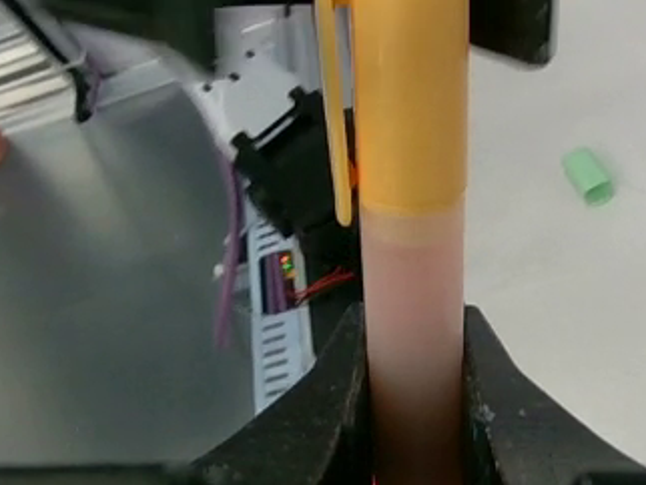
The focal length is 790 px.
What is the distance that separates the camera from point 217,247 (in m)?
0.668

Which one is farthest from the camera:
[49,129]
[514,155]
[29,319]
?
[49,129]

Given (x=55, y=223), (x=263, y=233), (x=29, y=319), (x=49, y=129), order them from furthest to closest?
(x=49, y=129)
(x=55, y=223)
(x=29, y=319)
(x=263, y=233)

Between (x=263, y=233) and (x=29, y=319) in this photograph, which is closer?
(x=263, y=233)

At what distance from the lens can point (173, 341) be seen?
0.633 meters

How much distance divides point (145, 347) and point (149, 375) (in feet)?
0.085

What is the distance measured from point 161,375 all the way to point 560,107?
0.378 m

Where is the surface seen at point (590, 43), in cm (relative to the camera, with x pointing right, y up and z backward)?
(22.7, 17.0, -63.9)

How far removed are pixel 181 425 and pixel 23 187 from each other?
0.336 m

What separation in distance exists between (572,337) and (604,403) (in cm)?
5.1

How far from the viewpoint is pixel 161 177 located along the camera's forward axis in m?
0.737

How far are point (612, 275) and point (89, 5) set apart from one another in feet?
1.502

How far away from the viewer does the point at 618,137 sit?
0.580 m

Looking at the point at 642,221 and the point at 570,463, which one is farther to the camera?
the point at 642,221

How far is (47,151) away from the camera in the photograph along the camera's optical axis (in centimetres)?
81.6

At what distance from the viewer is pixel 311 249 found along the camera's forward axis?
1.895 ft

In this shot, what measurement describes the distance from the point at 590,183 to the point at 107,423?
15.77 inches

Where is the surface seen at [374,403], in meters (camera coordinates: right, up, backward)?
(0.008, -0.023, -0.113)

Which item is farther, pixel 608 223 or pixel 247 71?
pixel 608 223

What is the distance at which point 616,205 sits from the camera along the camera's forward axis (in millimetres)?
549

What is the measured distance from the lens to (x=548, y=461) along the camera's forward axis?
0.255 feet

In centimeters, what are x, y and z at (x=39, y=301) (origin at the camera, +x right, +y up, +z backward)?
(-24.0, -5.0, -70.8)

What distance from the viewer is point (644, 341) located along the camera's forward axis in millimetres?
491
